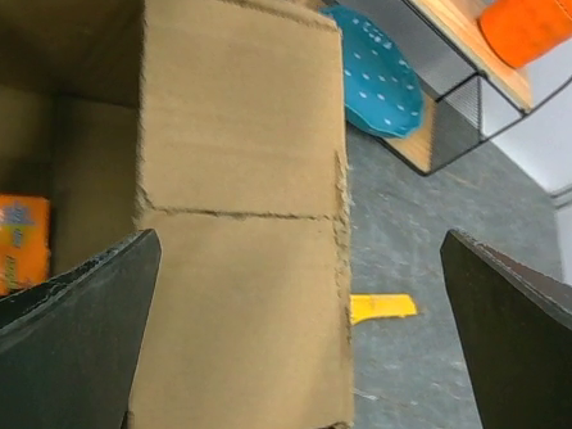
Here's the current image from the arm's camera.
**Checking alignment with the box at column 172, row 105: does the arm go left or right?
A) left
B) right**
A)

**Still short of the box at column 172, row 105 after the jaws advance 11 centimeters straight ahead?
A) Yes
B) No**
B)

